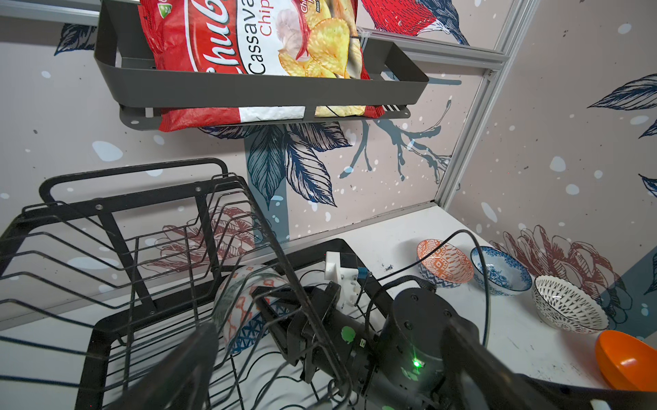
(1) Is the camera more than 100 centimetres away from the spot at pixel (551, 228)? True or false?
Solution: False
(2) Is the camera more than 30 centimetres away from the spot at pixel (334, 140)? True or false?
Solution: True
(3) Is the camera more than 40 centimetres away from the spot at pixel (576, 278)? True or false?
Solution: True
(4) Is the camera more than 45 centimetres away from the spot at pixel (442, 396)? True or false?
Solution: False
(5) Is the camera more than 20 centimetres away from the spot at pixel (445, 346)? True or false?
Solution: False
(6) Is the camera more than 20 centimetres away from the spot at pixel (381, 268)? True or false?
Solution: True
